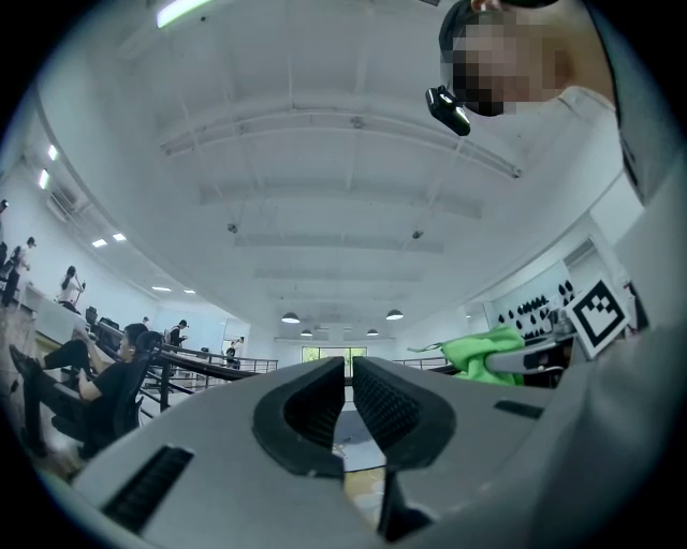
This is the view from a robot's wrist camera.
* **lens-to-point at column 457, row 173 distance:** 6.5 feet
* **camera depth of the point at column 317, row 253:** 12.2 feet
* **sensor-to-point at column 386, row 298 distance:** 17.7 feet
